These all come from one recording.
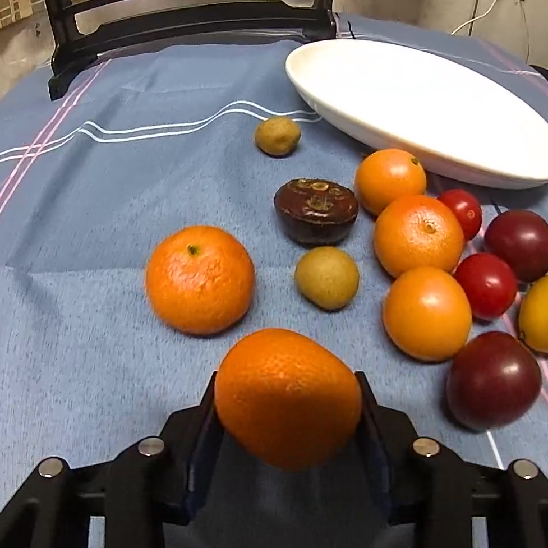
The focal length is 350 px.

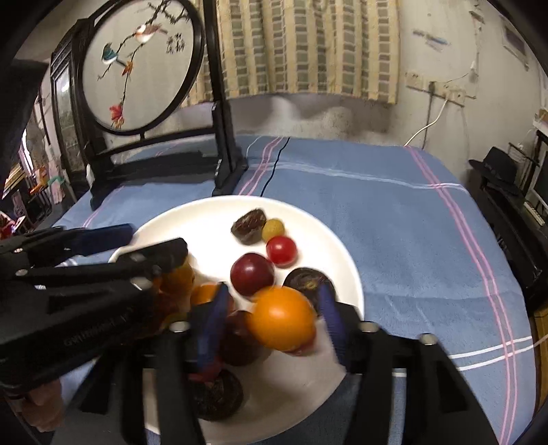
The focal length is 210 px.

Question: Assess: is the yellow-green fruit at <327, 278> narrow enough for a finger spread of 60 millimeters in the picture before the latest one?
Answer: Yes

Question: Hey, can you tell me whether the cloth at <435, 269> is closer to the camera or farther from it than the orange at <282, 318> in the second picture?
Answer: Farther

